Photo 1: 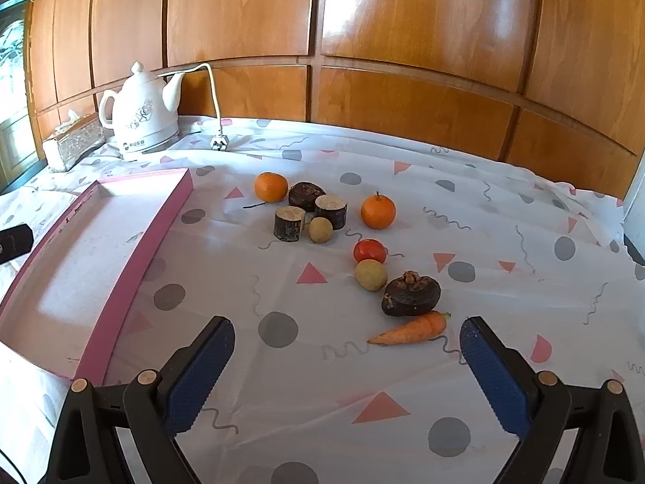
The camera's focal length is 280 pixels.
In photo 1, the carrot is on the right.
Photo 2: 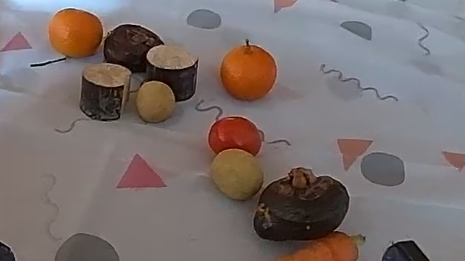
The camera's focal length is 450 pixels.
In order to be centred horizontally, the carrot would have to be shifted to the left.
